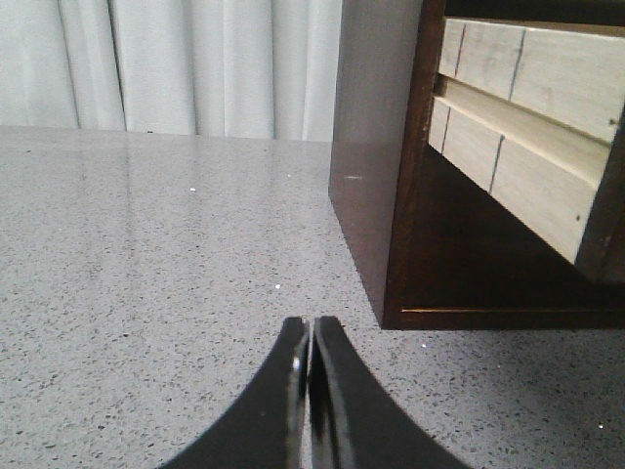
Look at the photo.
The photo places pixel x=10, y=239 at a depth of 380 mm.
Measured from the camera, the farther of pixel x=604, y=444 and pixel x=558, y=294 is pixel x=558, y=294.
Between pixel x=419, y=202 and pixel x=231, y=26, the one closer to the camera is pixel x=419, y=202.
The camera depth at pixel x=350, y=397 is 78 mm.
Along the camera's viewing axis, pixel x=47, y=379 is 240 mm out.
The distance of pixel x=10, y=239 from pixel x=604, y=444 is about 411 mm.
